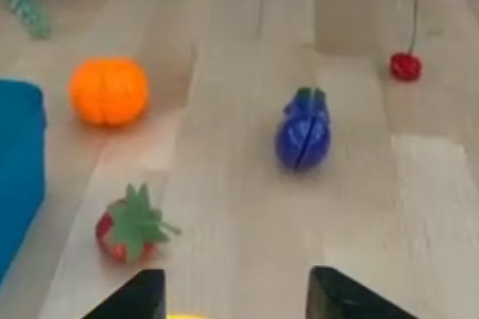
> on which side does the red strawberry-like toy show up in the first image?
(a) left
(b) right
(a)
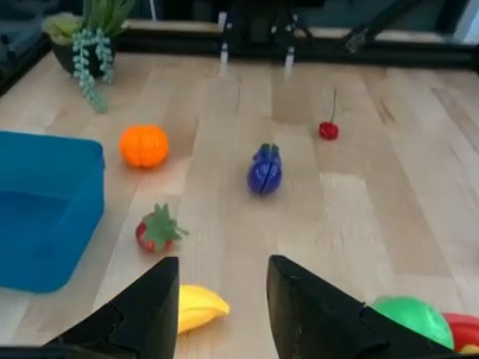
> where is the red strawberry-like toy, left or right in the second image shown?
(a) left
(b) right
(a)
